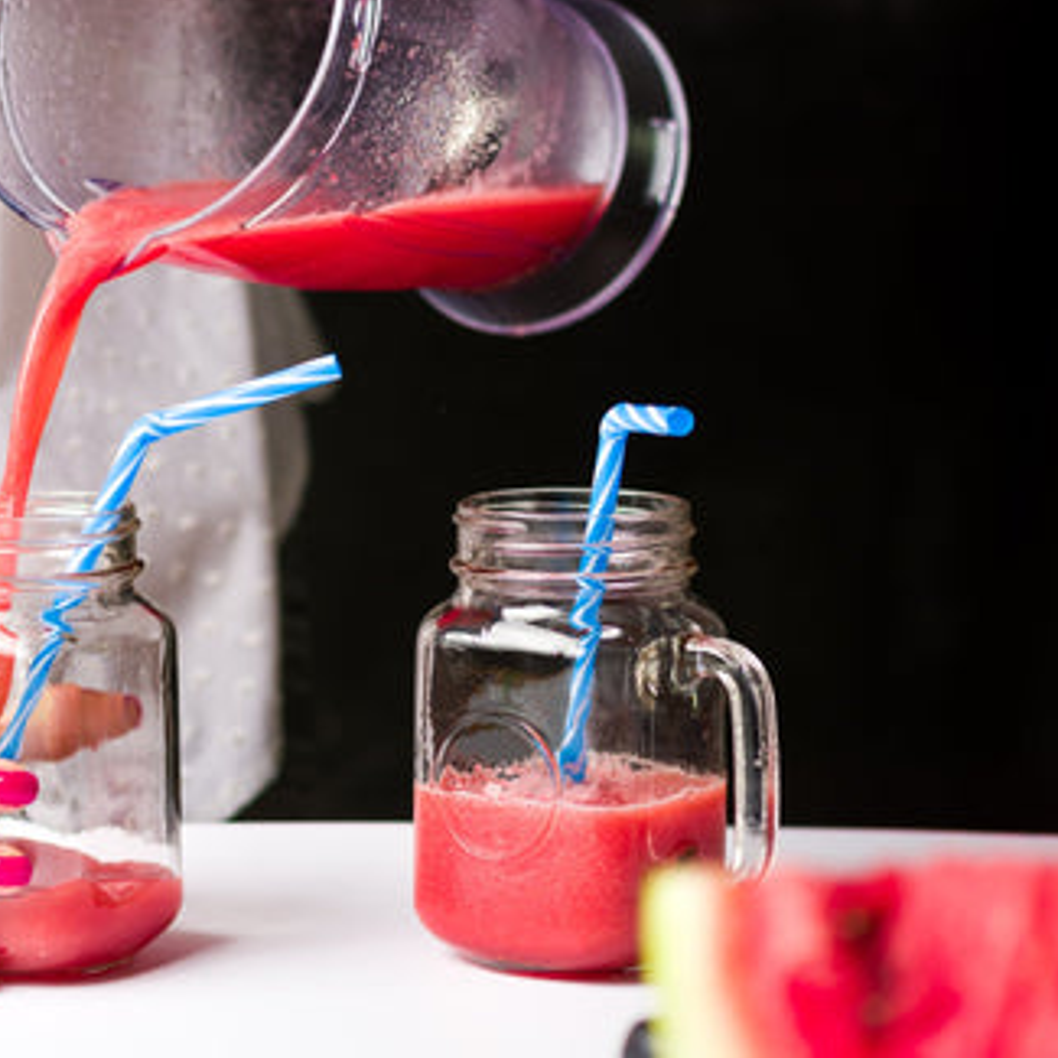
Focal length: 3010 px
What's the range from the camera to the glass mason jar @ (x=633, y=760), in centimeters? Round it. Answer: Its depth is about 82 centimeters.
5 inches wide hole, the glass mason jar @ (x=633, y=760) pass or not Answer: yes
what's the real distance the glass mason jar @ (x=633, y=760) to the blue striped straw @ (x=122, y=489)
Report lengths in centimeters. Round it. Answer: About 16 centimeters, straight-line.
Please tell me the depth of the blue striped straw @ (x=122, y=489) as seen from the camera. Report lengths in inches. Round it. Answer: Roughly 33 inches from the viewpoint.
